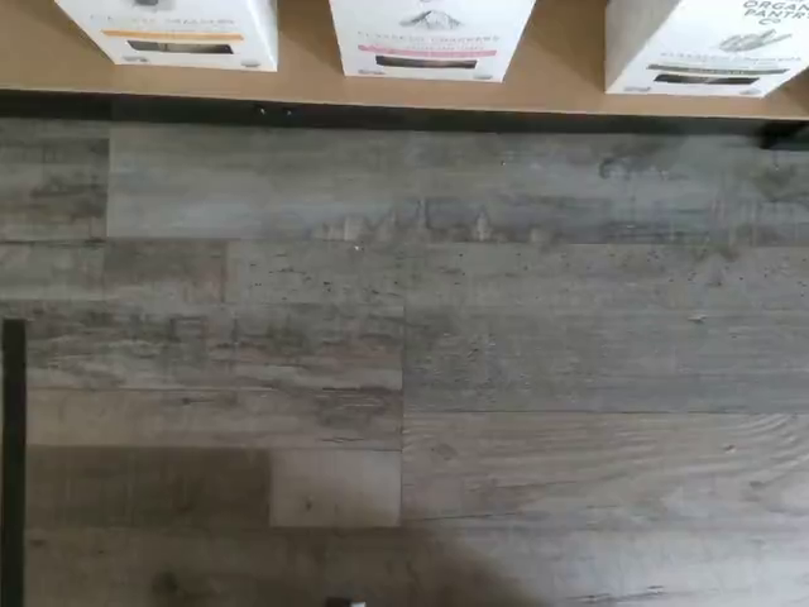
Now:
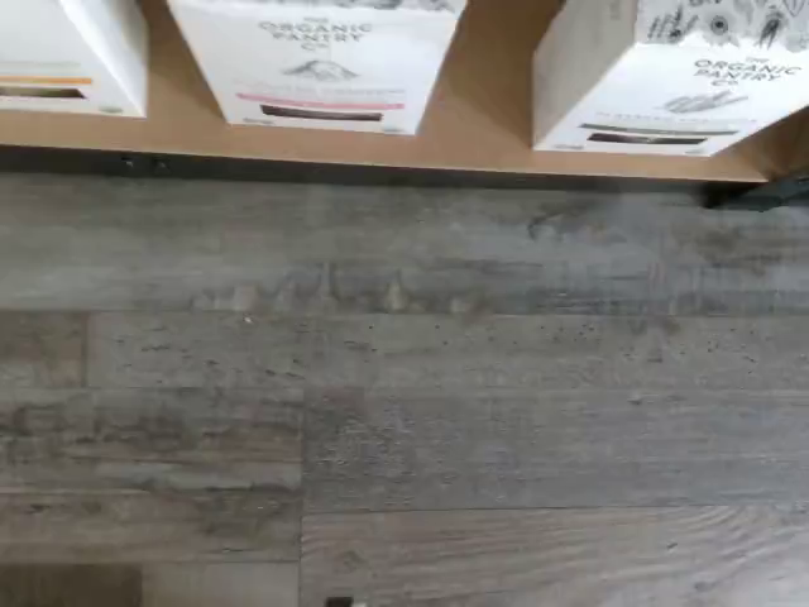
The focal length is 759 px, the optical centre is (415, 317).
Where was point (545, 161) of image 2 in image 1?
[616, 103]
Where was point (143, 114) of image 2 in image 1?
[275, 68]
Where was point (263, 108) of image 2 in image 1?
[378, 58]
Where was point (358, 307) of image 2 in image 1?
[450, 237]
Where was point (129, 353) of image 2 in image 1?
[259, 275]
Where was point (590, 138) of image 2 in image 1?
[656, 79]
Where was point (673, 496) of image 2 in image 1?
[730, 405]
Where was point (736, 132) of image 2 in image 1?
[784, 70]
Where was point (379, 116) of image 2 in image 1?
[474, 64]
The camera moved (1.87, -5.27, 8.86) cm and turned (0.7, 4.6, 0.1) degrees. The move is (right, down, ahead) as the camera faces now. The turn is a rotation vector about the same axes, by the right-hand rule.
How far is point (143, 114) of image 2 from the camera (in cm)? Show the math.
Match in image 1: (275, 68)
Lens distortion: small
With the camera's turn undone = (275, 68) rotated by (-0.7, -4.6, -0.1) degrees = (211, 74)
Disparity in x = 211 - 143 = 68 px
Pixels from centre = 211 - 415 = -204 px
Depth = (focal length * move right - pixels from centre * move ahead) / disparity = (759 * 1.87 - (-204) * 8.86) / 68 = (1419.33 - (-1807.44)) / 68 = 3226.77 / 68 = 47.5 cm
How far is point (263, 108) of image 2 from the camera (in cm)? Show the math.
Match in image 1: (378, 58)
Lens distortion: small
With the camera's turn undone = (378, 58) rotated by (-0.7, -4.6, -0.1) degrees = (316, 67)
Disparity in x = 316 - 263 = 53 px
Pixels from centre = 316 - 415 = -99 px
Depth = (focal length * move right - pixels from centre * move ahead) / disparity = (759 * 1.87 - (-99) * 8.86) / 53 = (1419.33 - (-877.14)) / 53 = 2296.47 / 53 = 43.3 cm
